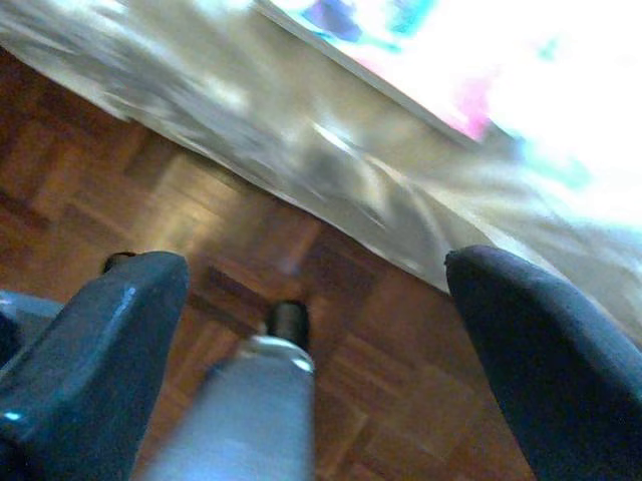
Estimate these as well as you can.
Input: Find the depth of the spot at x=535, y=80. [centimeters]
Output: 17.8
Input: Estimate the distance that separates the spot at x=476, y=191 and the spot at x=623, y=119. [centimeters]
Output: 7.0
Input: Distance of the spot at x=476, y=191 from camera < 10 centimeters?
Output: No.
